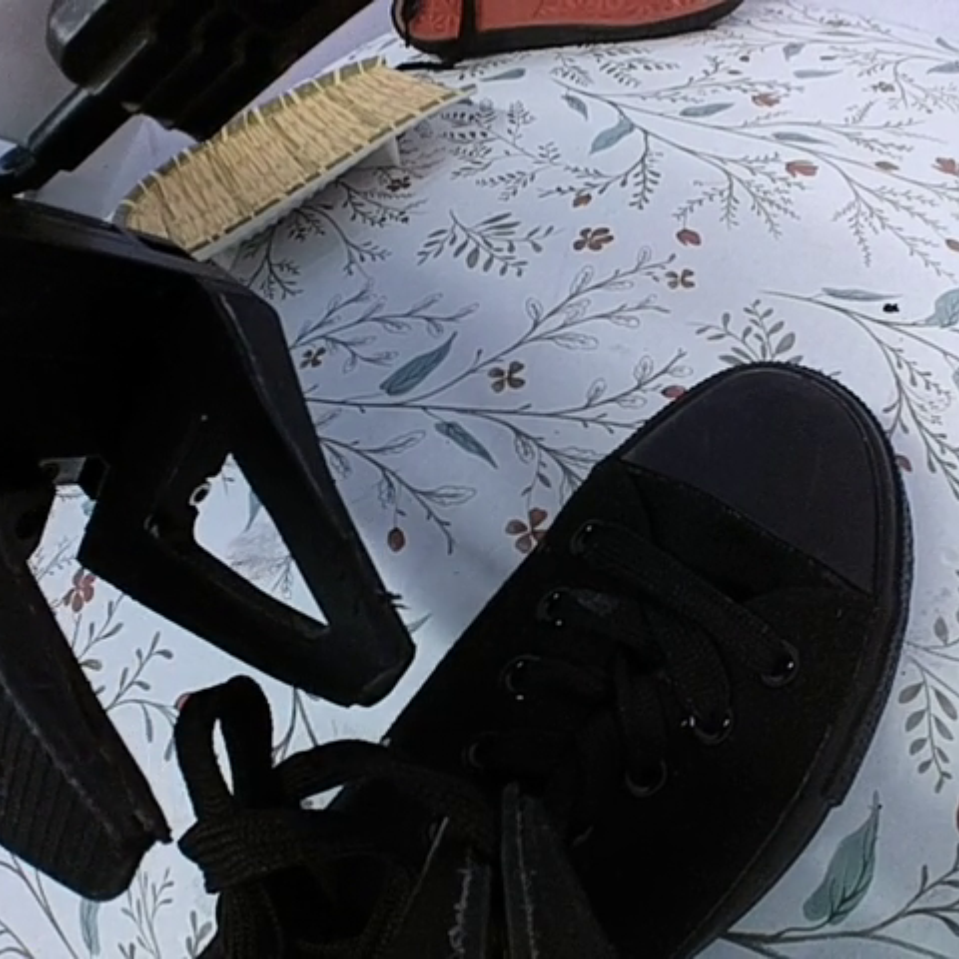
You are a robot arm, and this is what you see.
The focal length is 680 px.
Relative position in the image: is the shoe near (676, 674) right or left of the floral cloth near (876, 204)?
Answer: left
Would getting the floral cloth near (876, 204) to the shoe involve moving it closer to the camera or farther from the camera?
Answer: closer
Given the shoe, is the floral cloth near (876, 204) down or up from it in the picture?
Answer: up
